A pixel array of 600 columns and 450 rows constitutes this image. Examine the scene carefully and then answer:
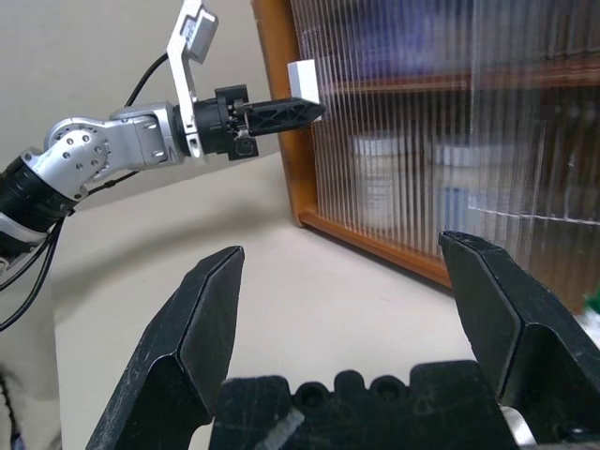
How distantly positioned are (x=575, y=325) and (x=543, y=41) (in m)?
0.182

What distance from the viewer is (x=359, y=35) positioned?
11.12 inches

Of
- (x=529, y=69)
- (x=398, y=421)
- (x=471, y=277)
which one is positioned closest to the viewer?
(x=398, y=421)

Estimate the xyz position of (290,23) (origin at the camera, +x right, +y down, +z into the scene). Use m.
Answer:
(-0.007, -0.191, 0.349)

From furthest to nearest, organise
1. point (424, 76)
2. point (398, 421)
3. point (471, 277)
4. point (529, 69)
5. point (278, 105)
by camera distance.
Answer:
point (278, 105) > point (424, 76) > point (529, 69) > point (471, 277) > point (398, 421)

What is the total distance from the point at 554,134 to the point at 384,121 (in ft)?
0.389

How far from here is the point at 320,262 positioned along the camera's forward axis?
1.233 ft

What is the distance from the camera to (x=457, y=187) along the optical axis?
249 mm

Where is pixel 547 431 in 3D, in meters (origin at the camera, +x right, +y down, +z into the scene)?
(0.044, 0.037, 0.065)

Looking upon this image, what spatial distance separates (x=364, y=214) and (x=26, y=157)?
0.937 feet

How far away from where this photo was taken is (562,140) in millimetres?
192

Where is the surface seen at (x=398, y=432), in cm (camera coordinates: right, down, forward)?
(1.5, 3.1, 5.5)

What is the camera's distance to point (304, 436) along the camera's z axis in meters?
0.056

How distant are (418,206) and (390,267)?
0.294 feet

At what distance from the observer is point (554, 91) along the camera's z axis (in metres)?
0.189

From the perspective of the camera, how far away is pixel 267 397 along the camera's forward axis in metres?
0.061

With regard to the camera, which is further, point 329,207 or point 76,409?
point 329,207

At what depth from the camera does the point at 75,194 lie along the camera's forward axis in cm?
31.1

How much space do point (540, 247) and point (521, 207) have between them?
0.025 m

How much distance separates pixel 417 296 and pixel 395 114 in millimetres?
147

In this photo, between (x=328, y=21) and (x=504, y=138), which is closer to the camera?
(x=504, y=138)

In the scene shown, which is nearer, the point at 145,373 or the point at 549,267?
the point at 145,373

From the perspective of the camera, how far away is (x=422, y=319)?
27.5 centimetres
